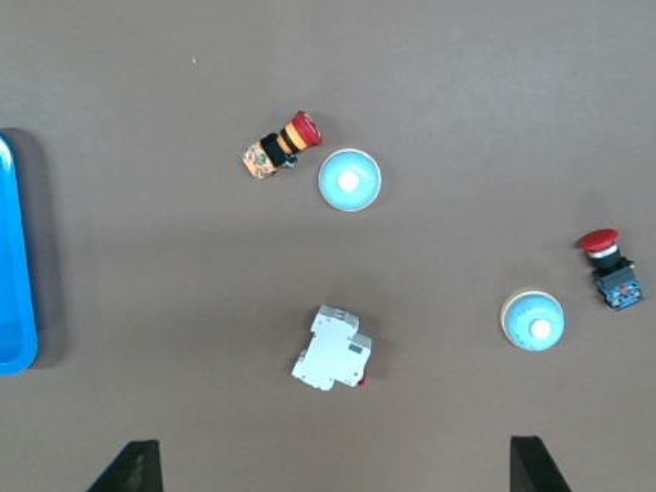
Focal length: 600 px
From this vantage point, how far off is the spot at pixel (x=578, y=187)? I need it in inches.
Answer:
Roughly 23.1in.
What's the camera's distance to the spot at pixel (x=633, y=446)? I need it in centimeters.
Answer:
Roughly 62.7cm.
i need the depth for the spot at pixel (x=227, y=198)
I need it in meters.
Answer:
Roughly 0.632m.
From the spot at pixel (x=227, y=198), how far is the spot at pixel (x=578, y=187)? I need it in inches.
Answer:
Roughly 14.3in.
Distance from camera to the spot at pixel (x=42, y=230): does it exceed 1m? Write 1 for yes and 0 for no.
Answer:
0
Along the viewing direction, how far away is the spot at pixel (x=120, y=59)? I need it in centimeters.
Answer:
Roughly 62.0cm.
